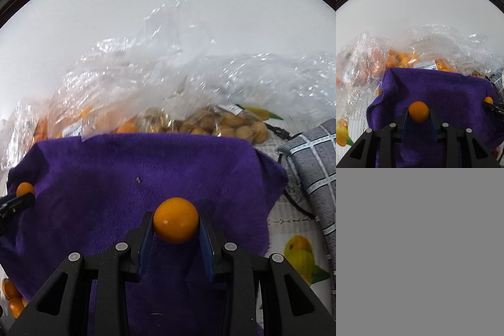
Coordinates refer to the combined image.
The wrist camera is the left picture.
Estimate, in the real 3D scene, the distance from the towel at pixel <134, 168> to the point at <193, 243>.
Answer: 10.2 centimeters
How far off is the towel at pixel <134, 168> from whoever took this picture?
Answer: 17.5 centimeters
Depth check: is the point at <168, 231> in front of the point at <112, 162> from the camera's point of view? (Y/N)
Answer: Y
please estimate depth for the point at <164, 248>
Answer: 11.9 centimeters
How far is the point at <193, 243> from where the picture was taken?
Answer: 11.7 centimeters
